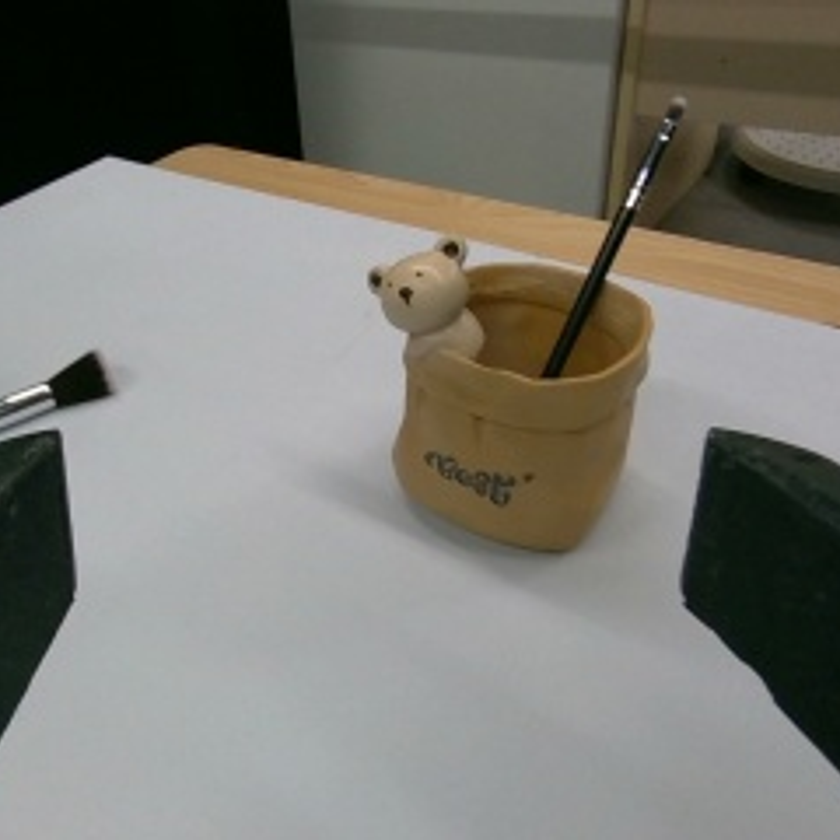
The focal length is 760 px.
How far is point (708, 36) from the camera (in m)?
1.238
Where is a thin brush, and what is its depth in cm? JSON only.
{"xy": [617, 218], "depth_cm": 25.1}
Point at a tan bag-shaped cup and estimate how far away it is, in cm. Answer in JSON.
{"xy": [516, 428], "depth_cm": 23.4}
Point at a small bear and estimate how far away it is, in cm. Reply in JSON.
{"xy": [418, 306], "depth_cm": 22.9}
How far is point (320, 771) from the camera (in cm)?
21.8
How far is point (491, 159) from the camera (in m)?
1.550
